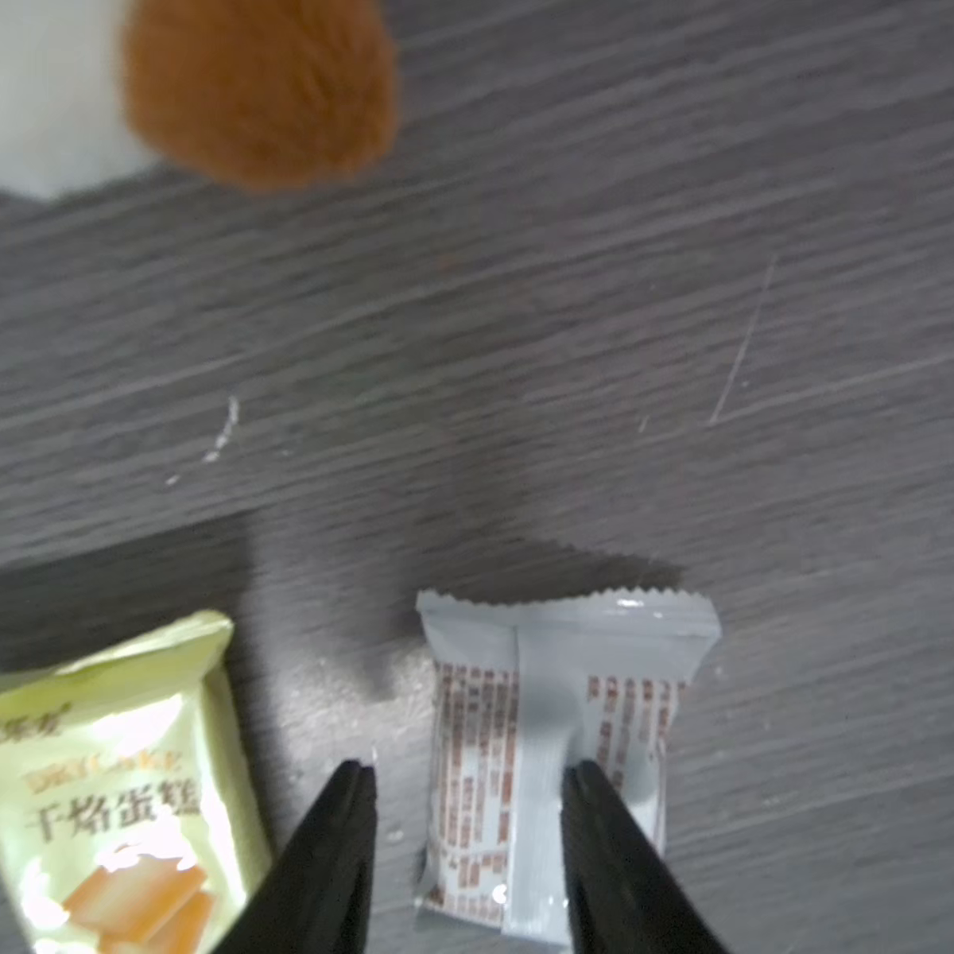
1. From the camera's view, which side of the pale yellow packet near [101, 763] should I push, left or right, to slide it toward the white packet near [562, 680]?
left
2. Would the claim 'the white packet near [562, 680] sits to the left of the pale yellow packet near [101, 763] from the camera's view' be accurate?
no
